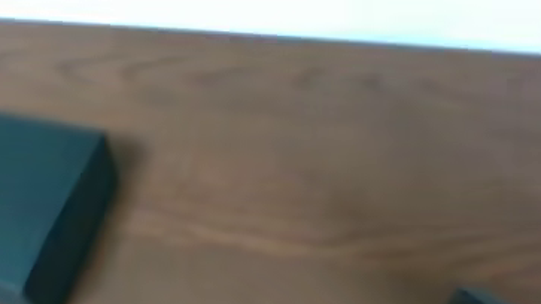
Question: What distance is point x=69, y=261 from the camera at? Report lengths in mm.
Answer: ~450 mm

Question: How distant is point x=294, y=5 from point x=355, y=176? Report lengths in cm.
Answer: ~26.7 cm

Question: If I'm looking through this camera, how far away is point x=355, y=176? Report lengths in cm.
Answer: ~57.4 cm

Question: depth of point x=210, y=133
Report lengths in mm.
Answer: ~601 mm

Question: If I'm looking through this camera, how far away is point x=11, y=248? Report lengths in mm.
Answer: ~392 mm

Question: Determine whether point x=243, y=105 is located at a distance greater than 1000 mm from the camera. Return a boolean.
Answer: false

